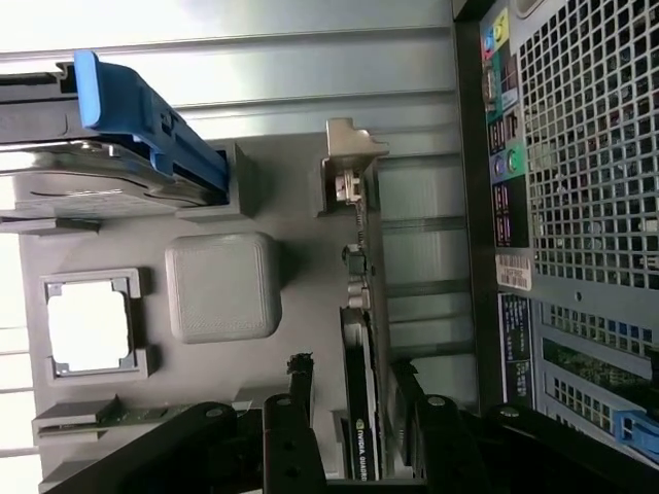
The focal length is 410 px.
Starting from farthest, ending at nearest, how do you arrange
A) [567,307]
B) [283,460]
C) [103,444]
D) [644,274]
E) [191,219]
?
[103,444] > [191,219] > [567,307] > [644,274] > [283,460]

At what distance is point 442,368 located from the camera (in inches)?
10.04

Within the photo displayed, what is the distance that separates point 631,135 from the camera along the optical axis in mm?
134

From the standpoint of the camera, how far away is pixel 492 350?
24.1 cm

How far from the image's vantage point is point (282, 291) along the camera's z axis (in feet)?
0.810

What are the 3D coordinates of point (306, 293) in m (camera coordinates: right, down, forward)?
(-0.014, 0.026, 0.248)

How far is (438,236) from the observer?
0.253 m

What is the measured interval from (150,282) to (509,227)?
0.681 ft

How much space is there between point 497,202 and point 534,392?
0.116 metres

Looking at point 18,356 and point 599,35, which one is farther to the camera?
point 18,356

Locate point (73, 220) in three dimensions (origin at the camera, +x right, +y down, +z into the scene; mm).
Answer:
(-137, -17, 216)

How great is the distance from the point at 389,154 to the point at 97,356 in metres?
0.208

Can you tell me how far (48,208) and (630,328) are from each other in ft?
0.763

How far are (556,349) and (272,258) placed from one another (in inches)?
7.03

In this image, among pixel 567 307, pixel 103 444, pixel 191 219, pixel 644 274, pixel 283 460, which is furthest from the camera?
pixel 103 444

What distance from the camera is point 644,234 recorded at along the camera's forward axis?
13.0cm

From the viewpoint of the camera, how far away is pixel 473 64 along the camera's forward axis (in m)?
0.234

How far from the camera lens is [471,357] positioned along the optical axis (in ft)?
0.834

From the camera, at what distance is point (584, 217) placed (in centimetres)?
16.0

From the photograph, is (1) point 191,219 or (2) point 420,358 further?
(2) point 420,358

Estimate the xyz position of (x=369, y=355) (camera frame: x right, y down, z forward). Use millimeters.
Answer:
(17, 44, 172)

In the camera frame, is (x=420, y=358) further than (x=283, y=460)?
Yes

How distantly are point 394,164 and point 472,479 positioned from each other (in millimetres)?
204
